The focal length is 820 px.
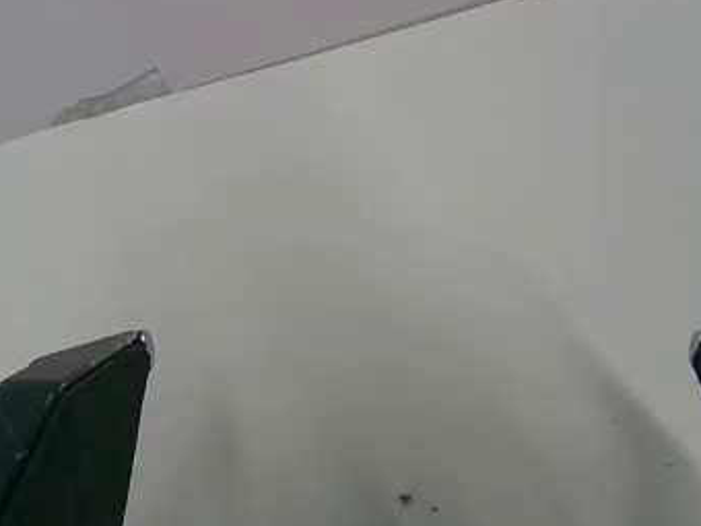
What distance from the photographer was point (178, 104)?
0.24 meters

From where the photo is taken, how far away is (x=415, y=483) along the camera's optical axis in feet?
0.48

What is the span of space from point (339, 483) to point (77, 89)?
16.2cm

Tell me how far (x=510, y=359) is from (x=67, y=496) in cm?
10.8

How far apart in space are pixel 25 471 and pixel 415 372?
10.6 cm

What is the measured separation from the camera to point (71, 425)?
0.07 metres

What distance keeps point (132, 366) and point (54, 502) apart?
0.03m

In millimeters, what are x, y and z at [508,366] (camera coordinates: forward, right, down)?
(163, 32, 21)

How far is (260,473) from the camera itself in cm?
15.0

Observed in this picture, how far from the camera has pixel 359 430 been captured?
15.5 centimetres

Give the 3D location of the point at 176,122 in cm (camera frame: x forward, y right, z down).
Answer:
(23.5, -5.0, -4.0)

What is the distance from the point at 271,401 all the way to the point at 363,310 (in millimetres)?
29

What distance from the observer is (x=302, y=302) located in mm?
179

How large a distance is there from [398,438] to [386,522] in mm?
18

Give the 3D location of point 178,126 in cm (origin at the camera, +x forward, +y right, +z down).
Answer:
(23.3, -4.9, -3.8)

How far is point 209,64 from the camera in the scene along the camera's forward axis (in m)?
0.26

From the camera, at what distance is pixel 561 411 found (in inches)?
6.07

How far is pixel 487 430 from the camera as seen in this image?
153mm
